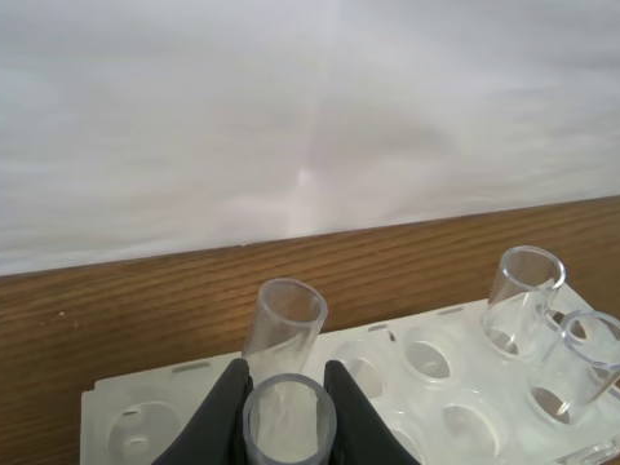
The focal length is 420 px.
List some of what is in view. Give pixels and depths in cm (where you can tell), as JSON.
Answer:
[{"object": "clear test tube", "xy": [289, 426]}, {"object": "rack", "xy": [451, 413], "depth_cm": 12.0}]

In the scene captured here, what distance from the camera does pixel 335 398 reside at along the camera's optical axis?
7.7 centimetres

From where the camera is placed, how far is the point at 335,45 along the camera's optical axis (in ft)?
0.740

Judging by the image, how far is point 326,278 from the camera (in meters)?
0.278

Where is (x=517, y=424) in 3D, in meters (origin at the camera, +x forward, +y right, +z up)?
(0.124, 0.060, -0.056)

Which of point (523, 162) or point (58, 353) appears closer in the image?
point (58, 353)

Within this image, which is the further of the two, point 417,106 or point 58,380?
point 417,106

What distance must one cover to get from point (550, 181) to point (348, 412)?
376mm

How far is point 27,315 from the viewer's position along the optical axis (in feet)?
0.730

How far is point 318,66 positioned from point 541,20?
0.485ft

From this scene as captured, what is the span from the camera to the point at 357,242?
0.312m

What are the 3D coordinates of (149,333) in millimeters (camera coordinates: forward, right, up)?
(225, -88, -56)

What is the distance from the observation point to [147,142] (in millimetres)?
221

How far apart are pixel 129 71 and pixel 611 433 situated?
233 mm

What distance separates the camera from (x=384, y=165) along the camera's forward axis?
0.294 meters

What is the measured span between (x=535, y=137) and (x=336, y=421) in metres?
0.332

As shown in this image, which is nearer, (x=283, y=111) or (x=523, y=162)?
(x=283, y=111)

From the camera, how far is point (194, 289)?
0.253 m
